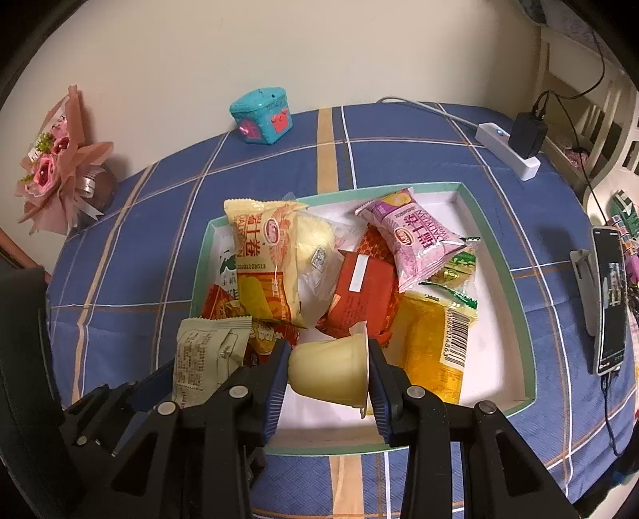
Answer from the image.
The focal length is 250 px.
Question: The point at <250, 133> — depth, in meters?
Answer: 0.351

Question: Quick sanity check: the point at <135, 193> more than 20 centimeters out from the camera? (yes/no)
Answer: Yes.

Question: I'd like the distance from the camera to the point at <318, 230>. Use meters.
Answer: 0.205

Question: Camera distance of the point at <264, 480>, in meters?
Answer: 0.155

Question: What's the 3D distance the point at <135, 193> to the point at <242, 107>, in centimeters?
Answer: 31.7

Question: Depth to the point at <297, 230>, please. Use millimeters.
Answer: 198

